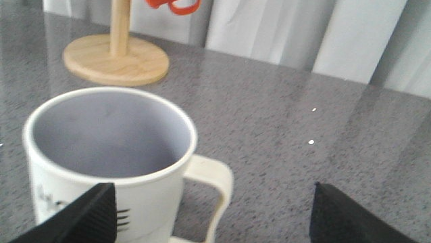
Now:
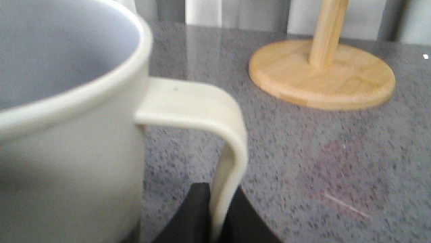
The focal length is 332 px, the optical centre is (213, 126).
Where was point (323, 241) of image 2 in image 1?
hidden
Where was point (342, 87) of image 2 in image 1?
[120, 70]
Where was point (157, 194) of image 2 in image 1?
out of view
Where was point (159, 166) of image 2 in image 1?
out of view
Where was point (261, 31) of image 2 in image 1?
[103, 25]
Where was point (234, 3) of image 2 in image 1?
out of view
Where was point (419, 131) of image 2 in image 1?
hidden
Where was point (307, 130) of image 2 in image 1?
hidden
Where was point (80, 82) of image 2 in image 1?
out of view
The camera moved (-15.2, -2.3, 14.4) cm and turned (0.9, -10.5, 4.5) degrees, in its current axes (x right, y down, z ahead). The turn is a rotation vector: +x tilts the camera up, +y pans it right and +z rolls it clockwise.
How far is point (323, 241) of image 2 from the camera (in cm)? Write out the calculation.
Match in image 1: hidden, so can't triangulate
Depth by eye ≈ 16.3 cm
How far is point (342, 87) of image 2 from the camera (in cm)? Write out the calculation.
Match in image 1: (120, 70)
Lens distortion: small
With the camera's turn undone = (120, 70) rotated by (-0.9, 10.5, -4.5) degrees = (179, 82)
Shift in x = 179 − 342 = -163 px
Pixels from centre = 179 − 213 = -34 px
Depth = (focal length × move right − pixels from centre × move ahead) ÷ shift = (332 × (-15.2) − (-34) × 14.4) ÷ (-163) = (-5046.4 − (-489.6)) ÷ (-163) = -4556.8 ÷ (-163) = 28.0 cm
